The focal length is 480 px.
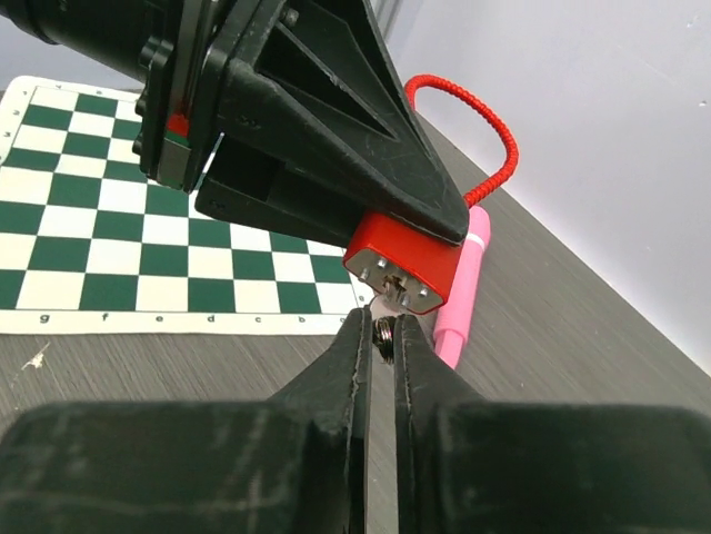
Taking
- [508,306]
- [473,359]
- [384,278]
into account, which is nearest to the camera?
[384,278]

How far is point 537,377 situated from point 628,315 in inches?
8.59

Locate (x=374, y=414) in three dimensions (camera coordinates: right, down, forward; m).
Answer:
(0.004, 0.030, 0.099)

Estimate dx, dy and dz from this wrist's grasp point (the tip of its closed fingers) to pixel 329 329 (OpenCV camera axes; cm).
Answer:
(-3.1, 3.7, 27.4)

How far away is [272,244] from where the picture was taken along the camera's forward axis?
0.473m

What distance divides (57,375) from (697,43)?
683 millimetres

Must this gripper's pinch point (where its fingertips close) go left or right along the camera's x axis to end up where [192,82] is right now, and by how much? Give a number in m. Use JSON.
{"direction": "left", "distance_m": 0.050}

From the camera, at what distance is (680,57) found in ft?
1.702

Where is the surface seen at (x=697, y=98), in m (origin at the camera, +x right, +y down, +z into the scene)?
(0.392, -0.193, 0.516)

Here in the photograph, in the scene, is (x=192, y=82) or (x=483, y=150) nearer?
(x=192, y=82)

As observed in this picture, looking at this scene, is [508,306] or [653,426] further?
[508,306]

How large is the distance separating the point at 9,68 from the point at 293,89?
1.904ft

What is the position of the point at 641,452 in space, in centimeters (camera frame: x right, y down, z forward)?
(1.9, 1.2, 3.1)

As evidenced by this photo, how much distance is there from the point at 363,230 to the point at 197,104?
0.056 meters

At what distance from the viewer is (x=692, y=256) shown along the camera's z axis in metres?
0.557

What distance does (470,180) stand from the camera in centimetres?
69.8

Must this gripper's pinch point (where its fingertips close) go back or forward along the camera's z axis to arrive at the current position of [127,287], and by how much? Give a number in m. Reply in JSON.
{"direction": "forward", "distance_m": 0.239}

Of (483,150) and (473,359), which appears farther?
(483,150)

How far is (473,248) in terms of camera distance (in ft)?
1.687

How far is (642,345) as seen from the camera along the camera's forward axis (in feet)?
1.819

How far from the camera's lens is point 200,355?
0.370 meters

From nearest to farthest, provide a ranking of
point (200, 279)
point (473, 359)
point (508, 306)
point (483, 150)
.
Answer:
point (200, 279) → point (473, 359) → point (508, 306) → point (483, 150)

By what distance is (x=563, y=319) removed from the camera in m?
0.539

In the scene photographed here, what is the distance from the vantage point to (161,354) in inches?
14.20

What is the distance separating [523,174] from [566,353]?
0.313 metres

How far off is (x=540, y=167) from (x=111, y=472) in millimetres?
723

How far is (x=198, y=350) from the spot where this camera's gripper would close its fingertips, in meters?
0.259
